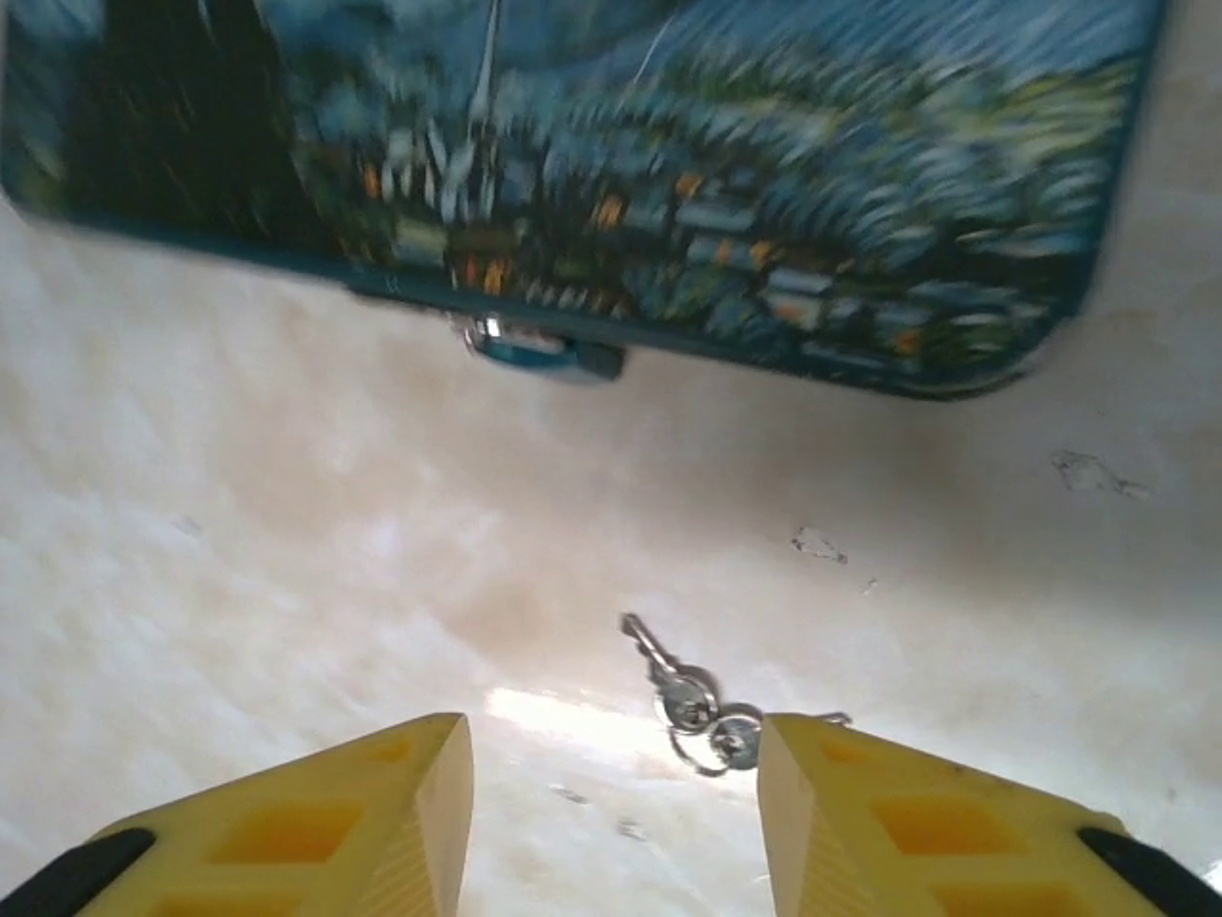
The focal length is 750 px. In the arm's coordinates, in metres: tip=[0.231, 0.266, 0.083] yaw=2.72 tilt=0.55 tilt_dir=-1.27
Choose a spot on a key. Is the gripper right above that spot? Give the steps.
Key: at (680, 692)
Spot straight below the gripper: (745, 614)
Offset right in the picture ≈ -0.014 m
Offset up in the picture ≈ -0.020 m
Picture right, in the arm's axes = (cos(yaw), sin(yaw)) = (cos(2.72), sin(2.72)) = (-0.912, 0.409)
Picture up, in the arm's axes = (-sin(yaw), cos(yaw)) = (-0.409, -0.912)
Move = offset right × picture right + offset up × picture up = -0.014 × (-0.912, 0.409) + (-0.020) × (-0.409, -0.912) = (0.021, 0.013) m
New position = tip + move = (0.231, 0.266) + (0.021, 0.013) = (0.252, 0.279) m
Distance to move = √(0.021² + 0.013²) = 0.025 m
Lined up (within 0.02 m)? 0.025 ≥ 0.02, so no
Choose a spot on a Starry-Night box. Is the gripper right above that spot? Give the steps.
Starry-Night box: at (629, 153)
Spot straight below the gripper: (745, 614)
Offset right in the picture ≈ 0.002 m
Offset up in the picture ≈ 0.073 m
Picture right, in the arm's axes = (cos(yaw), sin(yaw)) = (cos(2.72), sin(2.72)) = (-0.912, 0.409)
Picture up, in the arm's axes = (-sin(yaw), cos(yaw)) = (-0.409, -0.912)
Move = offset right × picture right + offset up × picture up = 0.002 × (-0.912, 0.409) + 0.073 × (-0.409, -0.912) = (-0.032, -0.066) m
New position = tip + move = (0.231, 0.266) + (-0.032, -0.066) = (0.199, 0.200) m
Distance to move = √((-0.032)² + (-0.066)²) = 0.073 m
Lined up (within 0.02 m)? 0.073 ≥ 0.02, so no
